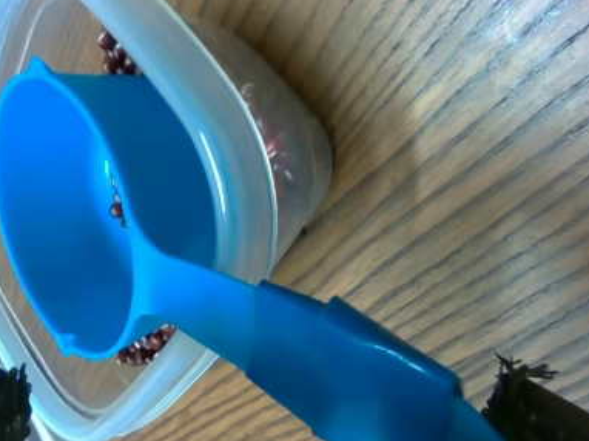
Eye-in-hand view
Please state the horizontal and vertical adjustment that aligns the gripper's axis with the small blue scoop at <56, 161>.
Shift it 2.9 inches to the left and 0.6 inches up.
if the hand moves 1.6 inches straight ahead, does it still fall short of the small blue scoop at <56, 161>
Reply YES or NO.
YES
